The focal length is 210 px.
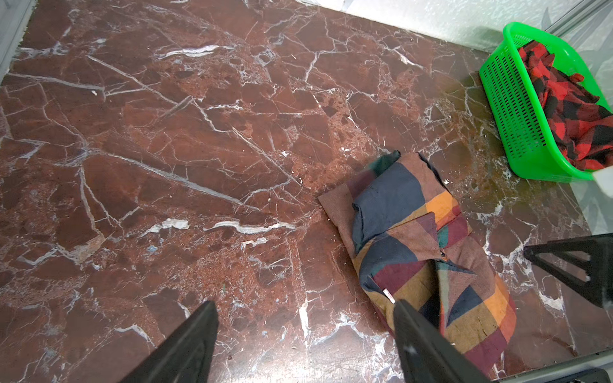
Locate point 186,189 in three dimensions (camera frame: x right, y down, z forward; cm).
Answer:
(-16.5, -0.2, 30.0)

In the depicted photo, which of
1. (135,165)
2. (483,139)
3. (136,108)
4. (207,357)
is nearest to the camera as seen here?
(207,357)

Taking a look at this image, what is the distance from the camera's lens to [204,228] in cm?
29.1

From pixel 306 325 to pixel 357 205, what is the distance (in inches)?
6.59

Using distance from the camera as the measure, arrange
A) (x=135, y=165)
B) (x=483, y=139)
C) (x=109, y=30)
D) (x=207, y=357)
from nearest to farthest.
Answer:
(x=207, y=357) < (x=135, y=165) < (x=109, y=30) < (x=483, y=139)

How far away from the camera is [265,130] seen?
360 mm

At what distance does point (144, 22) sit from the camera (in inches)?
14.22

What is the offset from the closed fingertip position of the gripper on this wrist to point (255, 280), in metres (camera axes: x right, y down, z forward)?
(-0.066, 0.062, 0.195)

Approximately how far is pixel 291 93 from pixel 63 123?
32.6 centimetres

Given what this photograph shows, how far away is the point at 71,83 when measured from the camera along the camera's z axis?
302 millimetres

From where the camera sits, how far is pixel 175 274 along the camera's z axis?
26.7 cm

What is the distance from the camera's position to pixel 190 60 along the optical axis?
1.188 ft

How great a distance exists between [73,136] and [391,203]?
0.440 meters

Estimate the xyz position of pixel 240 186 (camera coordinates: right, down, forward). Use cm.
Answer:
(-9.6, -0.5, 32.1)

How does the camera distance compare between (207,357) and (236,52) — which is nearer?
(207,357)

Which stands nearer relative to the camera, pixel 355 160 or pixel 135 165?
pixel 135 165

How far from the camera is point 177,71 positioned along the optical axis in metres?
0.350

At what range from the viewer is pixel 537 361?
0.366 meters

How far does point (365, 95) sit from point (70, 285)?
0.521 metres

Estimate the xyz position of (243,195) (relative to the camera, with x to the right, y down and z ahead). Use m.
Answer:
(-0.092, 0.007, 0.318)

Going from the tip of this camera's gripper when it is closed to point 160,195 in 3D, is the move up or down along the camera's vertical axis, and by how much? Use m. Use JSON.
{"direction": "up", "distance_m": 0.045}

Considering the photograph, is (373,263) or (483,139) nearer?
(373,263)

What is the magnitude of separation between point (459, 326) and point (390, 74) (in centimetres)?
46.1

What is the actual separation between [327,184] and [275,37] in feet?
0.986

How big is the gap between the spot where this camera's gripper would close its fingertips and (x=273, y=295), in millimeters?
215

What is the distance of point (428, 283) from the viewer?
0.315 metres

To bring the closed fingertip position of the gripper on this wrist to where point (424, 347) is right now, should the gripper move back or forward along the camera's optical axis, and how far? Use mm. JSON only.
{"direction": "back", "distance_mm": 25}
